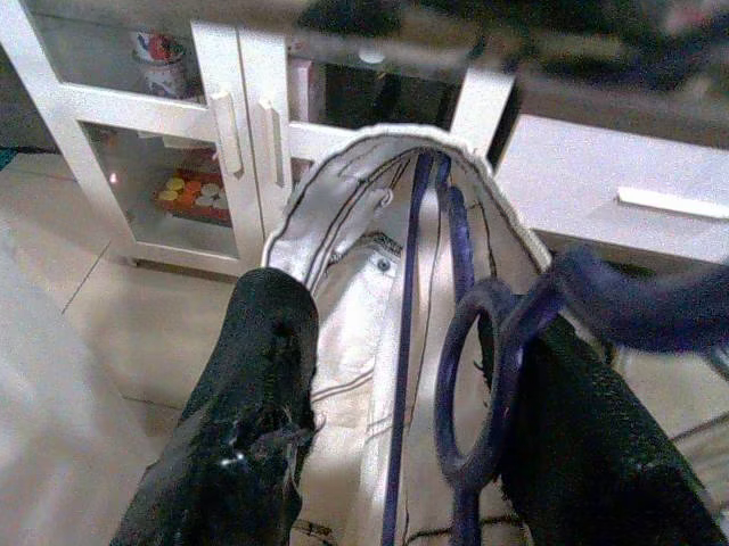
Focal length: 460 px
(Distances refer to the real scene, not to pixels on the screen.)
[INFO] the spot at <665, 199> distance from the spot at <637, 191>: 0.047m
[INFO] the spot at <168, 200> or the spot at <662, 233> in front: the spot at <662, 233>
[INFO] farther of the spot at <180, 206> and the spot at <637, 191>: the spot at <180, 206>
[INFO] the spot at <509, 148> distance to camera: 0.669m
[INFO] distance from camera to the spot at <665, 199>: 0.689m
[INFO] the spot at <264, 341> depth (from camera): 0.073m
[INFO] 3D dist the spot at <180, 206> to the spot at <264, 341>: 1.068m
